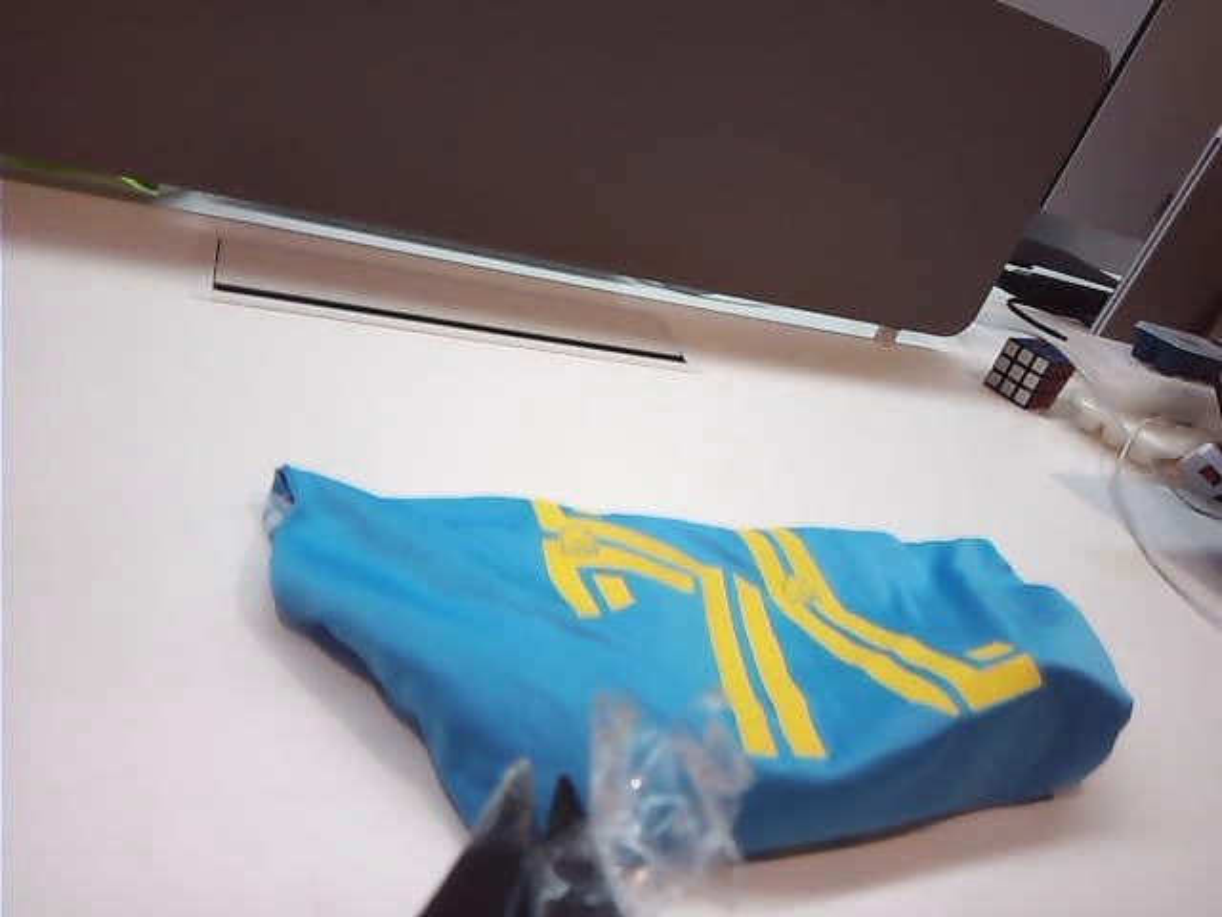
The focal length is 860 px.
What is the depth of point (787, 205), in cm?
82.5
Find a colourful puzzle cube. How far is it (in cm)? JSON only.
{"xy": [1033, 371], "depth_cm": 94.8}
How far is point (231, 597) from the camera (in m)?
0.376
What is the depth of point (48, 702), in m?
0.309
